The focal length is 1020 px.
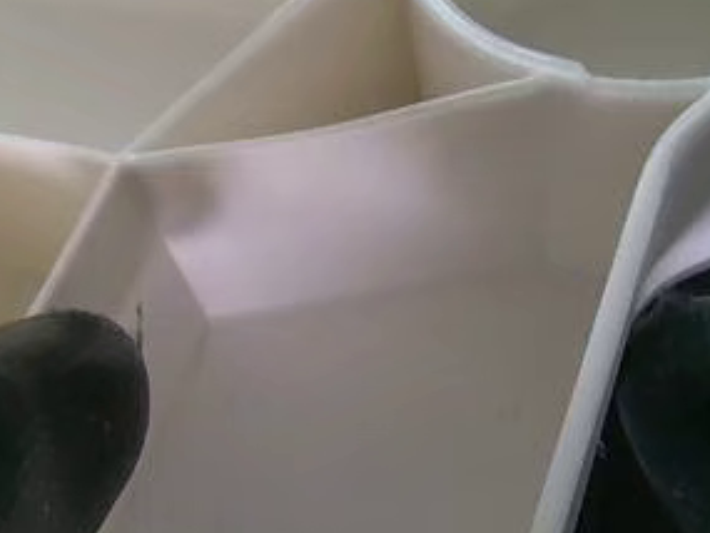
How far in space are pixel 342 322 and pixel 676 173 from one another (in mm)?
45

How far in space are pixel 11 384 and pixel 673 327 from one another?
5.7cm

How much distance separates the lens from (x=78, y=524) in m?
0.087

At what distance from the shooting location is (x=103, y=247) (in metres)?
0.113

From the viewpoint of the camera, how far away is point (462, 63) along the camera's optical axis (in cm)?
11.0

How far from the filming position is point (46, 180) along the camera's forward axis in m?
0.122

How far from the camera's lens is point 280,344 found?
125 mm

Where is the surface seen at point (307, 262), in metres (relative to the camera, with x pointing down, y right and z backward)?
(0.000, -0.006, -0.120)

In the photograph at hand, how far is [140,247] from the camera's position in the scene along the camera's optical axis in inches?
4.61

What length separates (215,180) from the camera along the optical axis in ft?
0.376

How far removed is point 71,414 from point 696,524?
0.182ft

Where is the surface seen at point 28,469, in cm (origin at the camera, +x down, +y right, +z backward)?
(1.5, -2.4, -7.4)

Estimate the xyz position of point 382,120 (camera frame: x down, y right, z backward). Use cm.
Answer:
(-1.5, 0.3, -10.7)

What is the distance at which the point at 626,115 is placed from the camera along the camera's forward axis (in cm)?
9.9

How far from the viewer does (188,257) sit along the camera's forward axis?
4.79 inches
